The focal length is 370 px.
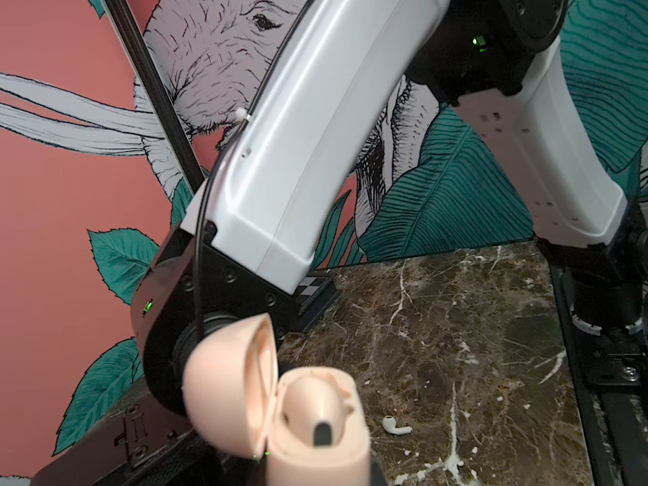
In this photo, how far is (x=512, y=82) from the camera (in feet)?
0.795

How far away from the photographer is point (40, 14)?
70.5 centimetres

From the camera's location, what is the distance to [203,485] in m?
0.181

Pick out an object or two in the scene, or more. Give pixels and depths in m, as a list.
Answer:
- white bud (392, 428): 0.406 m

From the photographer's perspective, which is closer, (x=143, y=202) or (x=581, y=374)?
(x=581, y=374)

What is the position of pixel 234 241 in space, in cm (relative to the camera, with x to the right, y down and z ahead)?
(-3.7, 0.0, 15.2)

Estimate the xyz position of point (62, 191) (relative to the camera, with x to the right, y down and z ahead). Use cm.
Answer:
(-48.5, -8.6, 68.5)

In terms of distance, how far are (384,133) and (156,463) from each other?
68.7cm

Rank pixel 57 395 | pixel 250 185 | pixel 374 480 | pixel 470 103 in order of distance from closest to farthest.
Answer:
pixel 374 480 < pixel 250 185 < pixel 470 103 < pixel 57 395

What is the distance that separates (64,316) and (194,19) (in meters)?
0.605

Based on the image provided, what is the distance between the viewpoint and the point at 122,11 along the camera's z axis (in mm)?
825

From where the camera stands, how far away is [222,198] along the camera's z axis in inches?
6.15

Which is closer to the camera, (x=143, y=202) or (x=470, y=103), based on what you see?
(x=470, y=103)

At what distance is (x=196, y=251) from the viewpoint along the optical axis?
0.147m

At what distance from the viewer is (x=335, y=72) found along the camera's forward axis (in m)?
0.173

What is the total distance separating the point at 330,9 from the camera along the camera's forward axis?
0.175 metres

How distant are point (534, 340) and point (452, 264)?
0.231 metres

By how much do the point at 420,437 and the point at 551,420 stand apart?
0.128m
